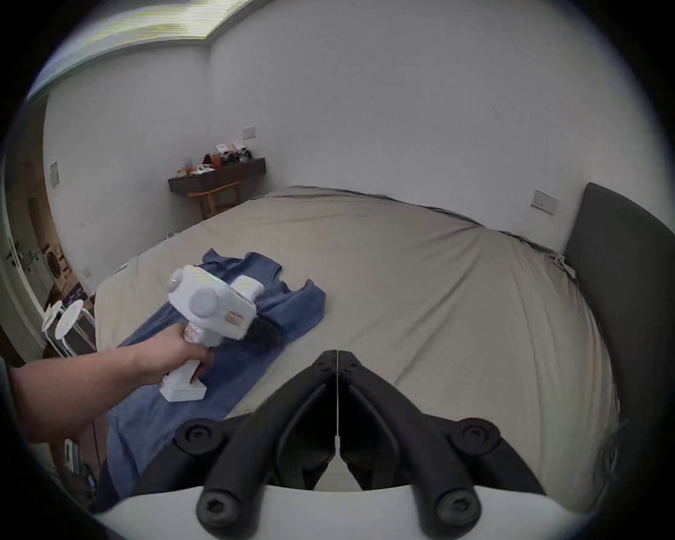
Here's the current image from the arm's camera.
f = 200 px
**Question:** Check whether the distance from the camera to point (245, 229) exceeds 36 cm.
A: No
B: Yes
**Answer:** B

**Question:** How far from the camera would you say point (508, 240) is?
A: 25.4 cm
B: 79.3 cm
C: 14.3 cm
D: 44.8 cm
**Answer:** B

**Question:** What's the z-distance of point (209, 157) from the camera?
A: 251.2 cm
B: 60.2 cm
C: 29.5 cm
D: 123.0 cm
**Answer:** D

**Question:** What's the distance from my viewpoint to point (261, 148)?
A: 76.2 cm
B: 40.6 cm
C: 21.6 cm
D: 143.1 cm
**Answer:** D

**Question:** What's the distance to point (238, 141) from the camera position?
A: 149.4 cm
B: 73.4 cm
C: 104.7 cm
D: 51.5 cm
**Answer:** A

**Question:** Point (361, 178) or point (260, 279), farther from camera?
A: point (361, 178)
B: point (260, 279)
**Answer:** A

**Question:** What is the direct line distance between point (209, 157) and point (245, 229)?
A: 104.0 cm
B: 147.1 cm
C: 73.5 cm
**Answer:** A

